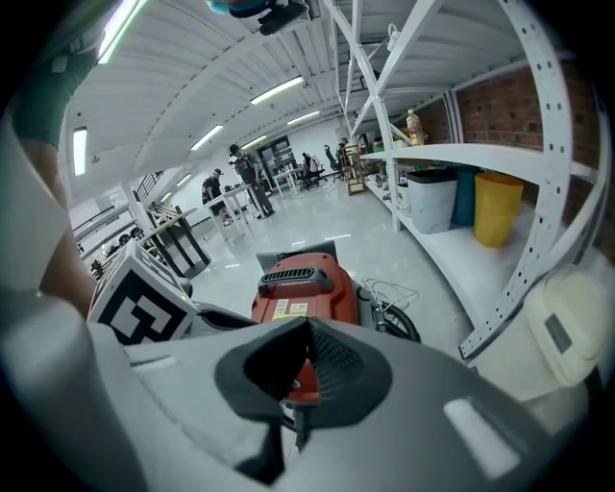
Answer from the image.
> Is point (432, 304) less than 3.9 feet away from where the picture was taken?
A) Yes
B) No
A
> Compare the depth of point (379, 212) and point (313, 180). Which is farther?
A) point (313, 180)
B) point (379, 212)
A
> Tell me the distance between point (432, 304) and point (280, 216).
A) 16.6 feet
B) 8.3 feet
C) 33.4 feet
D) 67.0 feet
B
